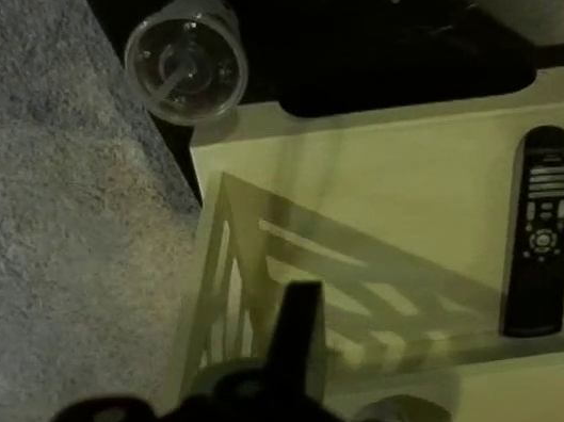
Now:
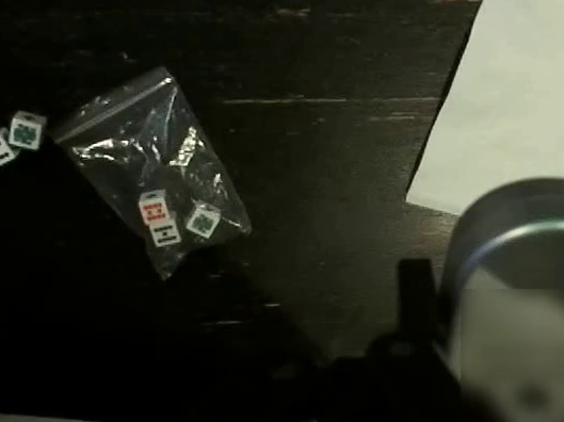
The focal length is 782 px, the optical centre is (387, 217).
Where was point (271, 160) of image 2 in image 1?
out of view
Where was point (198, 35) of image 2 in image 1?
out of view
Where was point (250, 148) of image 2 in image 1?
out of view
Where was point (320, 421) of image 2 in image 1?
on the gripper
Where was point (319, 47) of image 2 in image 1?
out of view
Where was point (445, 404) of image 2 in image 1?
on the gripper
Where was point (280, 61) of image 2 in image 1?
out of view
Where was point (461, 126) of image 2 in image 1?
out of view
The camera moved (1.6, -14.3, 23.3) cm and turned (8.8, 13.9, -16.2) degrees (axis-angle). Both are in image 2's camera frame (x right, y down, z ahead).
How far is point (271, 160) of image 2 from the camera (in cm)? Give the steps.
Same point in image 1: out of view, so can't triangulate
Estimated depth ~ 49.4 cm
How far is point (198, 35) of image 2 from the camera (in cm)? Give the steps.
Same point in image 1: out of view, so can't triangulate
Estimated depth ~ 45.7 cm
